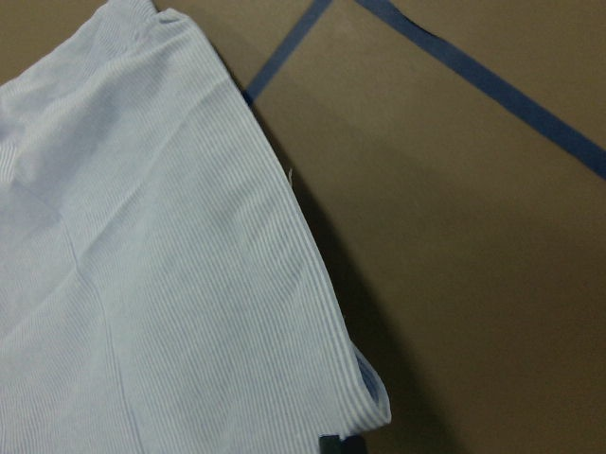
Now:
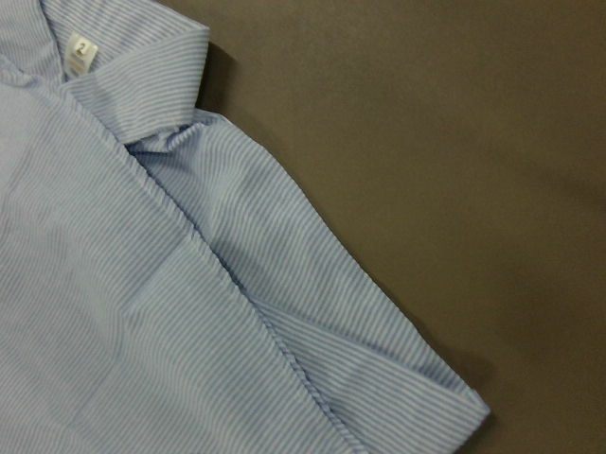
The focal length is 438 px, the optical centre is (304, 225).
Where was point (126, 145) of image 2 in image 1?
out of view
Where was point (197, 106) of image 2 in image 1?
out of view
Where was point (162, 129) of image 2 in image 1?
out of view
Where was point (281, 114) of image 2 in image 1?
out of view
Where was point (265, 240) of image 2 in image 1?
out of view
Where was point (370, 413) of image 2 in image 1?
out of view
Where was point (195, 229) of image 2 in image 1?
out of view
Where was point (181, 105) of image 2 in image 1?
out of view
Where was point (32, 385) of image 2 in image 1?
out of view
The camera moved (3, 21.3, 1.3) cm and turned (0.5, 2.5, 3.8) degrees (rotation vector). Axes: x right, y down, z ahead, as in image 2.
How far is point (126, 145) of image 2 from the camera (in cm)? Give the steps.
In image 1: out of view, so can't triangulate
Estimated depth ~ 22.9 cm
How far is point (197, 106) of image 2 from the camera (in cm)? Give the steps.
In image 1: out of view, so can't triangulate
Estimated depth ~ 22.4 cm
